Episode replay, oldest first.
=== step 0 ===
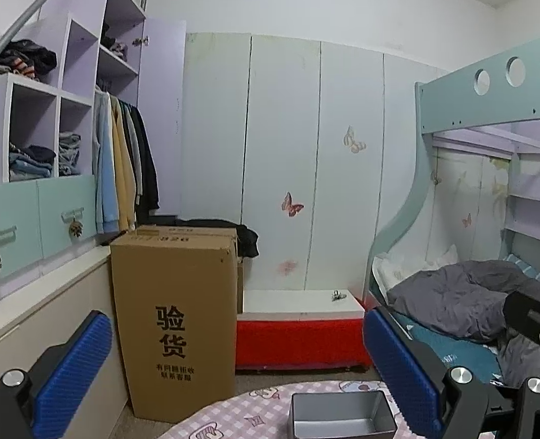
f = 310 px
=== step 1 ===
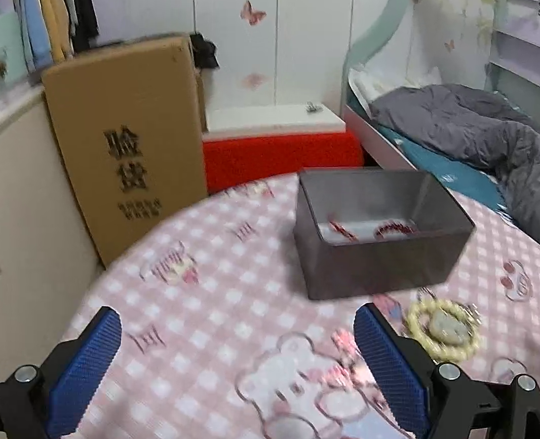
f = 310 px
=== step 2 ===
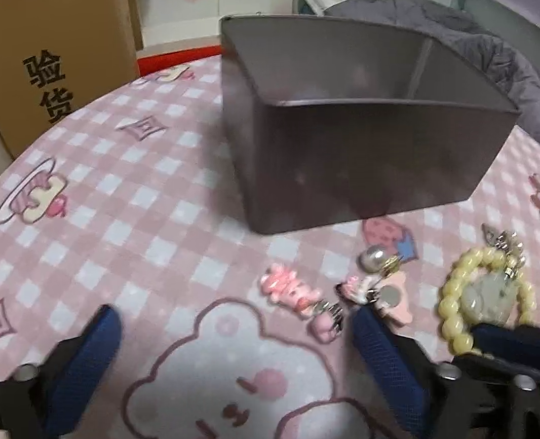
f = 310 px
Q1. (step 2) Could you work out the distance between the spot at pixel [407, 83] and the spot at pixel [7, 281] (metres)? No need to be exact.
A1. 0.3

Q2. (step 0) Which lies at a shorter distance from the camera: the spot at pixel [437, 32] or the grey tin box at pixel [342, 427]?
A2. grey tin box at pixel [342, 427]

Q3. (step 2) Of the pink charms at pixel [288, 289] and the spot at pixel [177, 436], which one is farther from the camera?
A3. pink charms at pixel [288, 289]

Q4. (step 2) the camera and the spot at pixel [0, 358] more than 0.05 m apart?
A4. Yes.

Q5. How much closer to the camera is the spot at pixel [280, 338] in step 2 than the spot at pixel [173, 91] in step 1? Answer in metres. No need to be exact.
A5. 0.7

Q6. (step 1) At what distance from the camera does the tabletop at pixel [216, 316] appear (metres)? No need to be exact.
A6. 0.2

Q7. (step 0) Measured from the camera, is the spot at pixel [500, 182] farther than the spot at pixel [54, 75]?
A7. Yes.

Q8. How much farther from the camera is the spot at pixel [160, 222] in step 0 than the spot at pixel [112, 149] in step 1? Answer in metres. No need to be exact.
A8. 0.7

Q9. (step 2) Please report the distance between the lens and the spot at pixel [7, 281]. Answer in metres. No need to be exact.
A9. 0.1

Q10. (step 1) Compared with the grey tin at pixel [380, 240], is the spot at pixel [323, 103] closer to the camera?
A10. No.

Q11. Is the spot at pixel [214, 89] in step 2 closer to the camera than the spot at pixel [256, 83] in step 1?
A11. Yes.

